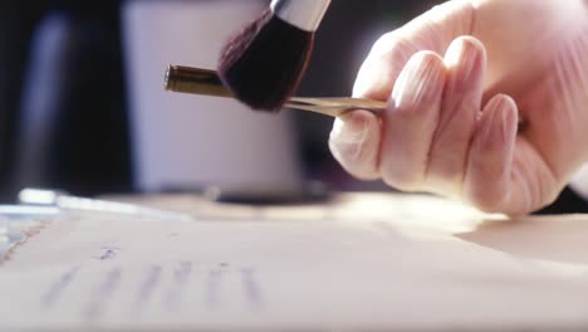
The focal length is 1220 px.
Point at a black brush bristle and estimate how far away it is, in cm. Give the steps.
Location: (265, 62)
Opposite edges: (236, 97), (295, 27)
Span in the image = √((295 − 236)² + (97 − 27)²) = 92 px
True span ≈ 3.1 cm
Depth = focal length × true span ÷ span in the image = 1220 × 3.1 ÷ 92 = 41.1 cm
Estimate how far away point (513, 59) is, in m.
0.549
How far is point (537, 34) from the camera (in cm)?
55.0
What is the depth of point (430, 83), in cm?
47.3
